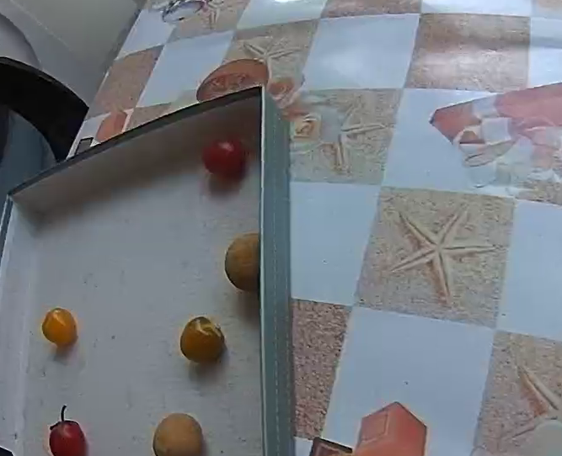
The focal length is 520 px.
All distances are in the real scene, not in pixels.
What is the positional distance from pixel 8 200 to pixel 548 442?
367mm

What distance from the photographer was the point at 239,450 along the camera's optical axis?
22.4cm

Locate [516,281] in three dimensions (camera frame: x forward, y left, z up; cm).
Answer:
(20.7, -10.1, -2.0)

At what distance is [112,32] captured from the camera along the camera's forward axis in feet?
4.386

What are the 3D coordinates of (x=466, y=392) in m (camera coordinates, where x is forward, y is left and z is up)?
(0.196, -0.077, -0.066)

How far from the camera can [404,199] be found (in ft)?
0.813

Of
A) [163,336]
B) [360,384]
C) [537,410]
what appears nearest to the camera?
[537,410]

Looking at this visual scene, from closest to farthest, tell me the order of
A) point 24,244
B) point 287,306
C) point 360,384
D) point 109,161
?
point 360,384 → point 287,306 → point 109,161 → point 24,244

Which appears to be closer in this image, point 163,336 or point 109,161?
point 163,336

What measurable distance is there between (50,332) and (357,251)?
0.188 meters

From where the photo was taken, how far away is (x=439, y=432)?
0.194m

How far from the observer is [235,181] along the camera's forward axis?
294 millimetres

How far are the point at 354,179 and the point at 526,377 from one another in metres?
0.129

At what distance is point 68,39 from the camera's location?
47.44 inches

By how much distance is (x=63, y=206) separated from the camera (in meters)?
0.359

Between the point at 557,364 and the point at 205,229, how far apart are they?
193 mm

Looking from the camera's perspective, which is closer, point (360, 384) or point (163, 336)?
point (360, 384)

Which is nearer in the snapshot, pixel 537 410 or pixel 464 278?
pixel 537 410

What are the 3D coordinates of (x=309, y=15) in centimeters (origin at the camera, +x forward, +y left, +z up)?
(33.8, -1.5, 14.9)

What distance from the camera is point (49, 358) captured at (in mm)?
304

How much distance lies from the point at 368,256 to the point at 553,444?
11.9 cm

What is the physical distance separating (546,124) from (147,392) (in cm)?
24.7

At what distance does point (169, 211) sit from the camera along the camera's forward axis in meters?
0.306
